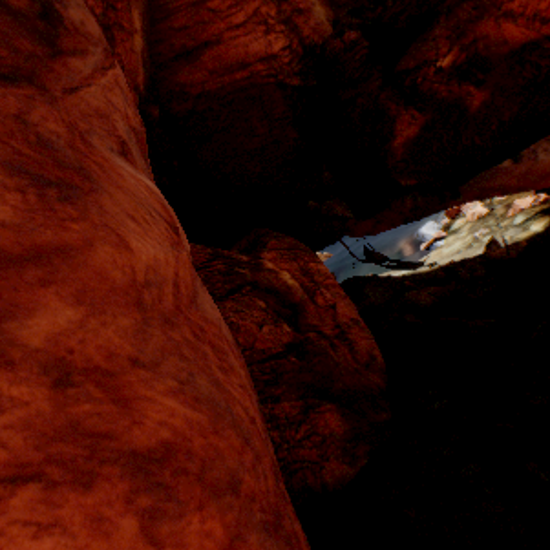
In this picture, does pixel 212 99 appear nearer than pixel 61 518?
No

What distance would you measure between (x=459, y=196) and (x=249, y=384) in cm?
1222

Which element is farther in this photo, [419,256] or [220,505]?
[419,256]

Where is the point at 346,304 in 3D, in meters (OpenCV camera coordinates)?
(1.90, 0.77, 17.01)

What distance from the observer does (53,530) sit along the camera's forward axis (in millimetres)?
5986

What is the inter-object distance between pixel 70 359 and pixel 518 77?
41.9 feet

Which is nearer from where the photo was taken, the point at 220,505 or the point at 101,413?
the point at 101,413

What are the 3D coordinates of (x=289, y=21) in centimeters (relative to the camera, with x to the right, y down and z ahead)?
(40, -814, 1839)

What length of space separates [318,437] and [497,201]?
43.4 metres

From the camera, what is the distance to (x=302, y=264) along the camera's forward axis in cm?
1710

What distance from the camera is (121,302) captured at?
7.85 meters

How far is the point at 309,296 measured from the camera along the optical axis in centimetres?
1636

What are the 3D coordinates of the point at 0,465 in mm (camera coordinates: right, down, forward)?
(-2944, 2022, 6047)

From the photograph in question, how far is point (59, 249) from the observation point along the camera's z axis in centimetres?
710

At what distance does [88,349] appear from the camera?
23.5 ft

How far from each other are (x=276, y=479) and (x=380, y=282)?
23437mm

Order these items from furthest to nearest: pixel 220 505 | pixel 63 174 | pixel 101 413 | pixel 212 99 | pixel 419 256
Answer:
pixel 419 256 > pixel 212 99 > pixel 63 174 > pixel 220 505 > pixel 101 413

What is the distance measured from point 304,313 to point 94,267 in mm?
9093

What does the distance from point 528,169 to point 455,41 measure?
576 centimetres

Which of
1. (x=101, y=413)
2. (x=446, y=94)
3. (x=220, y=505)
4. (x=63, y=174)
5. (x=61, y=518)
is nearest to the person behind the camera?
(x=61, y=518)

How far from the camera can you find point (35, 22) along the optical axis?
998 centimetres

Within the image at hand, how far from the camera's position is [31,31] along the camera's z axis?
9.82m

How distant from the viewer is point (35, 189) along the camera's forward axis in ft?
24.2
